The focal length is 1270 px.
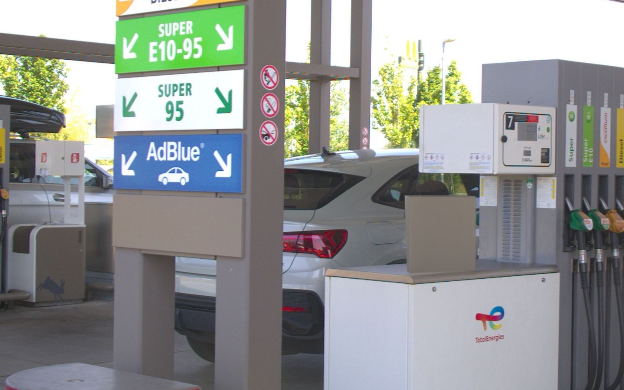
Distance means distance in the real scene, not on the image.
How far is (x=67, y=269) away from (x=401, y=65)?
2860cm

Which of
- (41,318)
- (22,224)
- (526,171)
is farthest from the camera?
(22,224)

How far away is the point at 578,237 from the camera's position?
682 cm

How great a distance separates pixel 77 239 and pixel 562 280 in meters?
7.24

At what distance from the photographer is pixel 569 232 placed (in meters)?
6.78

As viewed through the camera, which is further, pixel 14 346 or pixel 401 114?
pixel 401 114

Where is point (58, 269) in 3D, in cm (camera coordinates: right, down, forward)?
(-254, 74, 1277)

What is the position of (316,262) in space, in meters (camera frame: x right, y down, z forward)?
(0.03, 0.40, 7.69)

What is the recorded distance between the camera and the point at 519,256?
6918mm

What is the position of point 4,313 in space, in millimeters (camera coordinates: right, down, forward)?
(-2985, 1140, 12362)

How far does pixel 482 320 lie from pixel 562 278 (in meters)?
0.69

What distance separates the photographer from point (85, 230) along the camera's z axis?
12970mm

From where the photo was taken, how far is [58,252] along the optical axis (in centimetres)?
1273

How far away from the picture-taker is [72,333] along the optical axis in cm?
1090

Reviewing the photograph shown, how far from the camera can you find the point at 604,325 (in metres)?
6.99

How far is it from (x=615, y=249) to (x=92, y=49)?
716 centimetres

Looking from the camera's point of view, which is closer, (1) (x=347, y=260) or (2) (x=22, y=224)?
(1) (x=347, y=260)

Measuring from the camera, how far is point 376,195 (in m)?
8.14

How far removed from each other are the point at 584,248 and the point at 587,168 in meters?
0.43

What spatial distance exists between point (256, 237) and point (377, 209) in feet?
10.3

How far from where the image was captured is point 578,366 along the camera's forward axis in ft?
22.6

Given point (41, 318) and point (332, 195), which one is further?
point (41, 318)

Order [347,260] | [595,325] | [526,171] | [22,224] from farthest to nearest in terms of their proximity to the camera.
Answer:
[22,224], [347,260], [595,325], [526,171]
